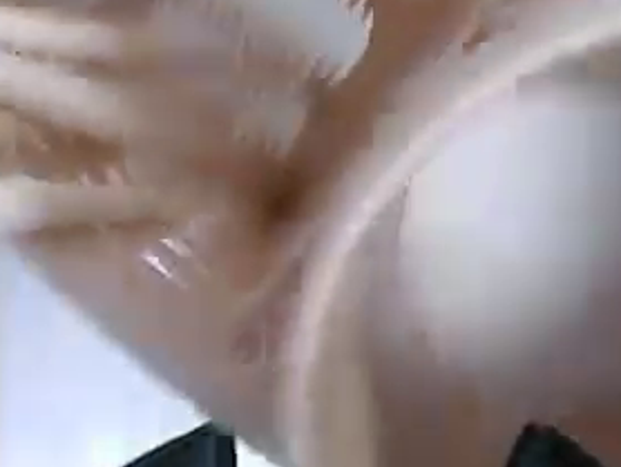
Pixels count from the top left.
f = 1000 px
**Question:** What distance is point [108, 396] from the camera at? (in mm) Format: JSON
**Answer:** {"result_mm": 240}

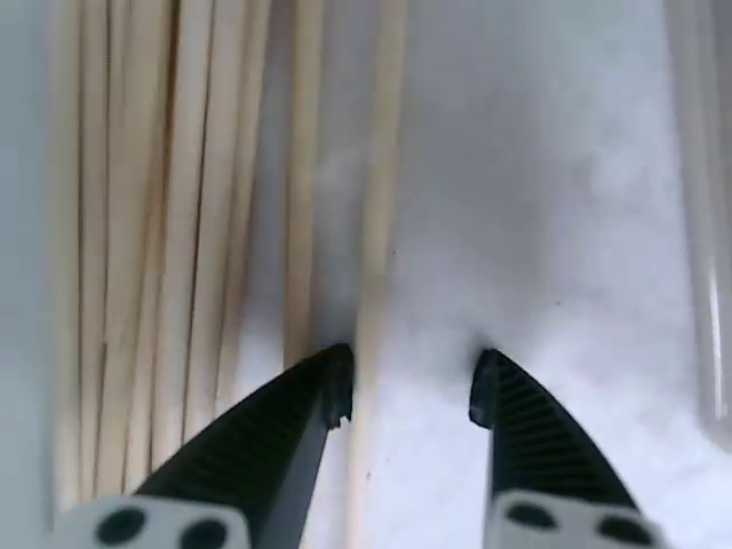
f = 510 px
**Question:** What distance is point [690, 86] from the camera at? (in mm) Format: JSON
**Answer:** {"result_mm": 105}

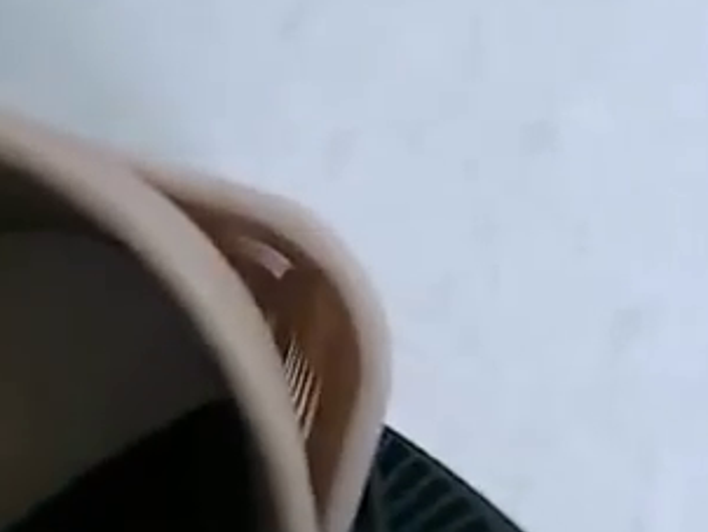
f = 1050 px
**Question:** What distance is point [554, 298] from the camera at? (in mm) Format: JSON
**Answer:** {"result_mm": 238}

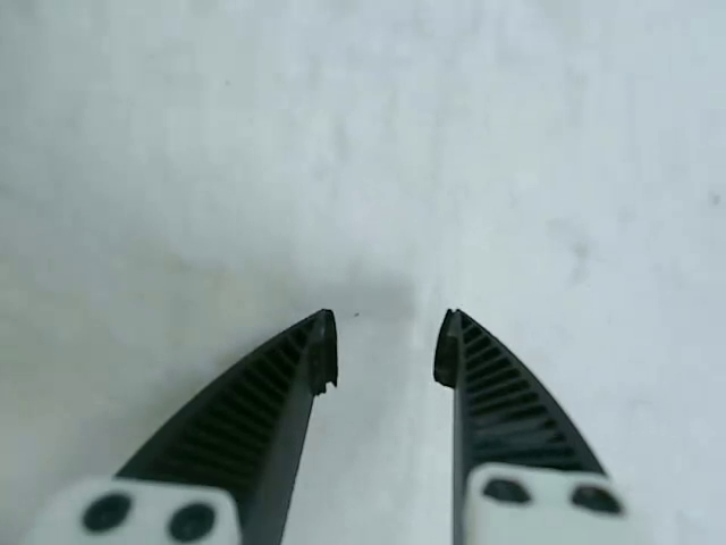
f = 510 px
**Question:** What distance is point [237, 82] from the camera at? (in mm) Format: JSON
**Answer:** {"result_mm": 133}

